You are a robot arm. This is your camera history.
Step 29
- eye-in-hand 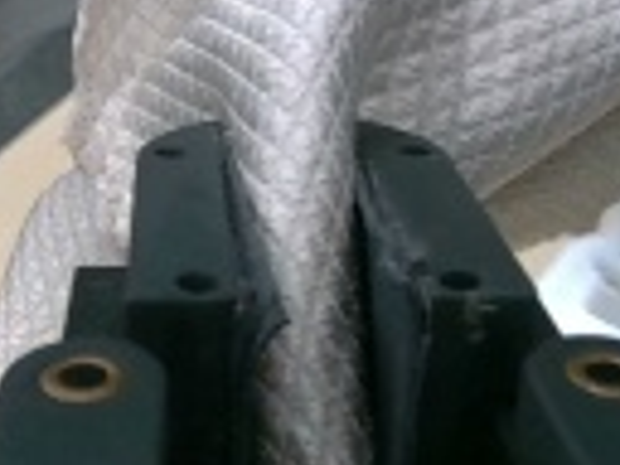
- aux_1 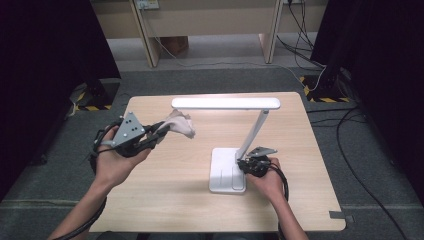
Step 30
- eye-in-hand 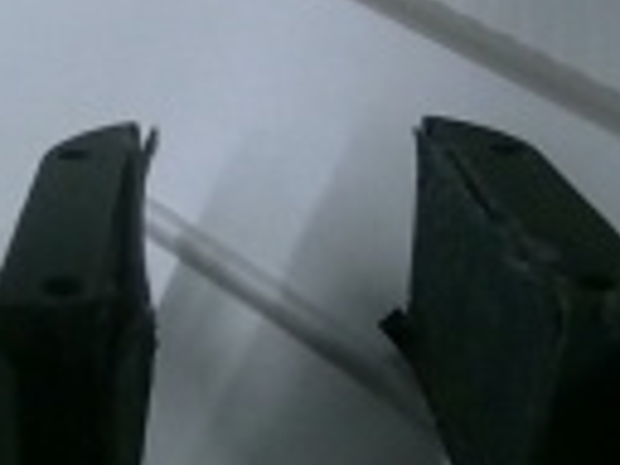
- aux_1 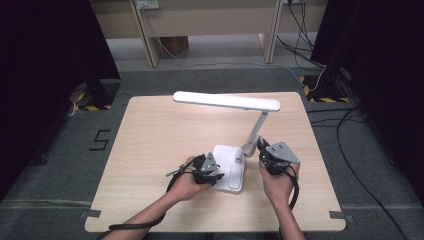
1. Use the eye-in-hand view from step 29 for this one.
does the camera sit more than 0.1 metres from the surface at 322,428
no
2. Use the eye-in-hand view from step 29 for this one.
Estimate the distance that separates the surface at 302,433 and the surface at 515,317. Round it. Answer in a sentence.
The actual distance between the surface at 302,433 and the surface at 515,317 is close to 0.02 metres.
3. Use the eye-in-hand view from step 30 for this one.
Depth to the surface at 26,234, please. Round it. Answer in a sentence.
The surface at 26,234 lies at roughly 0.08 metres from the camera.
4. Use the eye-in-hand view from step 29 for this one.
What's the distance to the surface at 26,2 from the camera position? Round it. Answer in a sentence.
Relative to the camera, the surface at 26,2 sits at a depth of 2.01 metres.
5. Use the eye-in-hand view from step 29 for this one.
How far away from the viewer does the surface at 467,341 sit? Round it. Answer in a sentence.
The distance between the lens and the surface at 467,341 is 0.08 metres.
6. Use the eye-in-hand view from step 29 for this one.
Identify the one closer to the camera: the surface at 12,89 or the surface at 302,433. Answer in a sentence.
Between the surface at 12,89 and the surface at 302,433, the one more in the foreground is the surface at 302,433.
